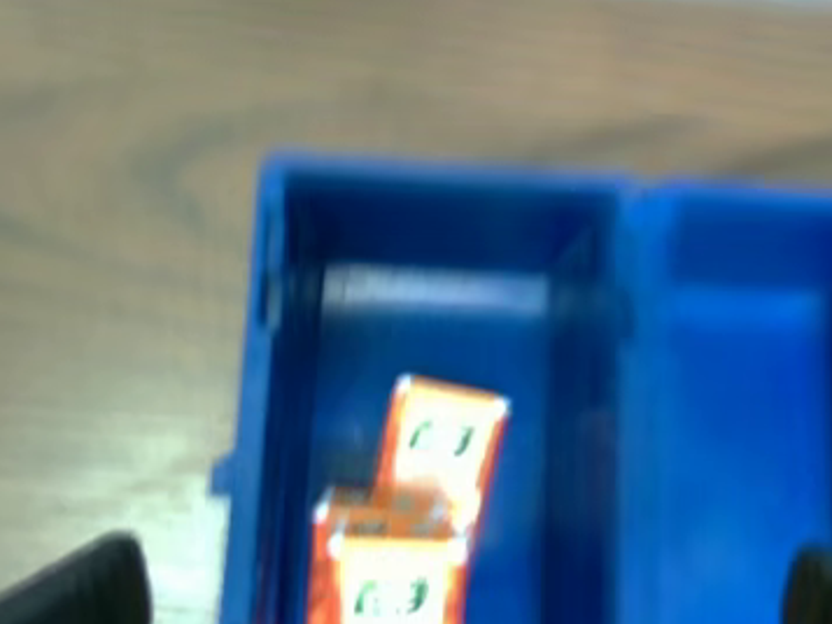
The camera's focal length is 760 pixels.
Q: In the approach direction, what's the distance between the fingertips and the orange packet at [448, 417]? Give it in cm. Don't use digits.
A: twelve centimetres
